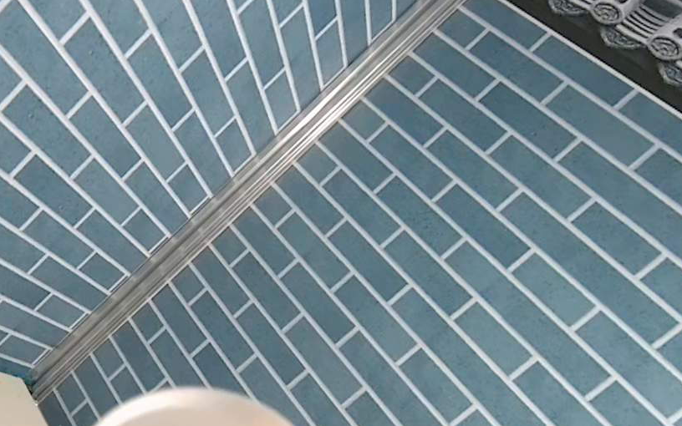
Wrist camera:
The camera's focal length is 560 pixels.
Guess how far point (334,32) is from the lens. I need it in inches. 32.1 in
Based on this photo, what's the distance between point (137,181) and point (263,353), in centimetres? 27.2 cm
